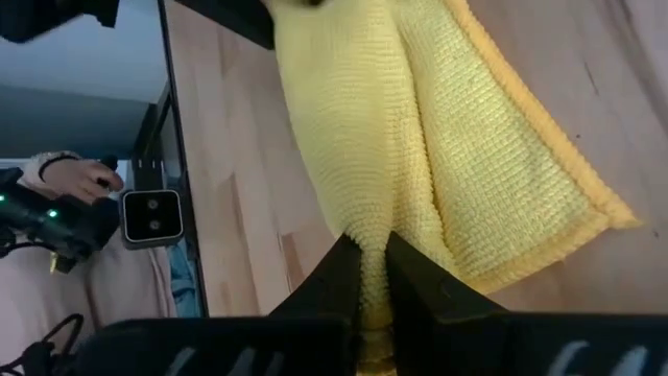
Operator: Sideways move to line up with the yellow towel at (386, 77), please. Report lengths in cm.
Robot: Right: 0.6 centimeters.
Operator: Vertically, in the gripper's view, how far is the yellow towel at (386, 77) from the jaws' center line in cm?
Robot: Up: 5.1 centimeters.
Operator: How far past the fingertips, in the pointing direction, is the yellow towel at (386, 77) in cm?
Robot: 2.3 centimeters.
